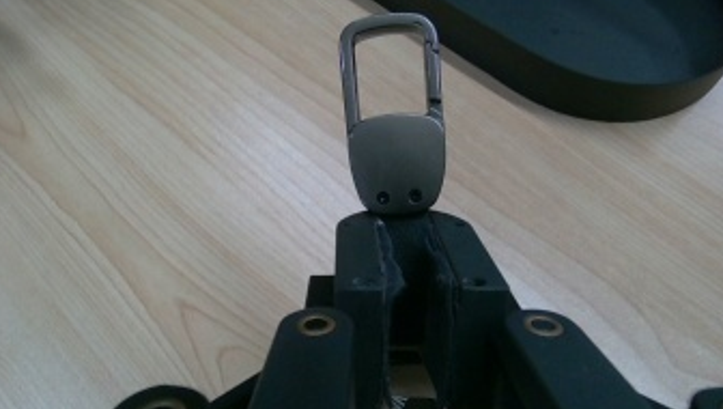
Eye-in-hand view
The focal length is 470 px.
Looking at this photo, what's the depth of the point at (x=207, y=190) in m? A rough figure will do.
0.23
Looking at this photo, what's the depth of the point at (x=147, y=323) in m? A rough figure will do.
0.20
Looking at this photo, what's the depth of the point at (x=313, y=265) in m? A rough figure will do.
0.21
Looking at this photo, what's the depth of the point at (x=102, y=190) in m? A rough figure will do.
0.24
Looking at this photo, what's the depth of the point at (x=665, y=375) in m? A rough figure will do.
0.19
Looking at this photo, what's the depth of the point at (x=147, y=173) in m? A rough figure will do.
0.24
